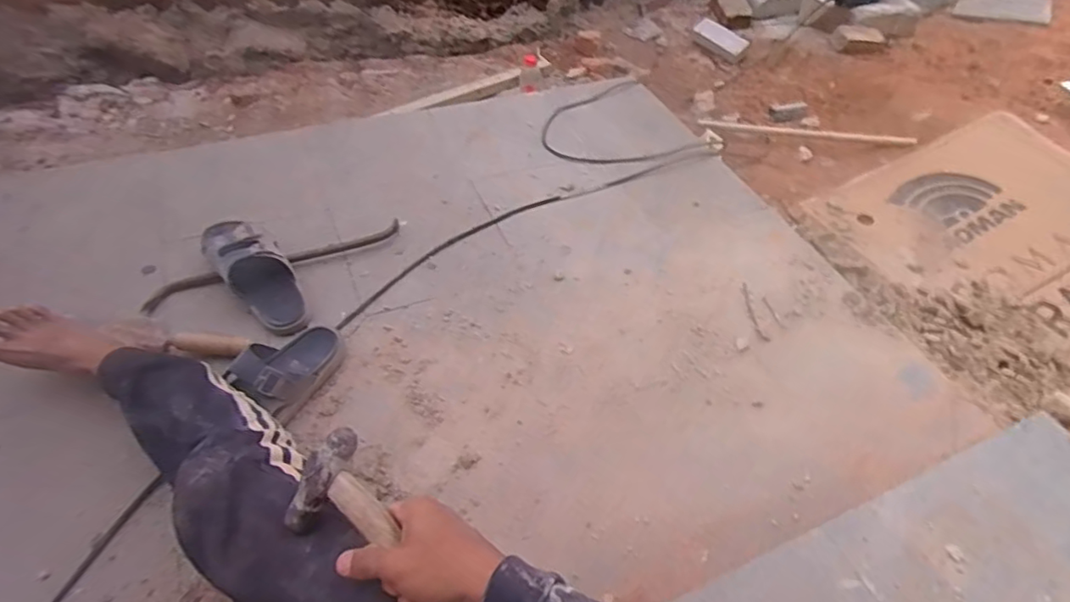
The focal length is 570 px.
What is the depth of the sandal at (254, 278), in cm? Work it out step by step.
Edges: (216, 223), (303, 328)
True span ~ 23.3 cm
Apparent span = sqrt((303 - 216)**2 + (328 - 223)**2) = 136 px
Depth = focal length * true span / apparent span = 570 * 23.3 / 136 = 97.7 cm
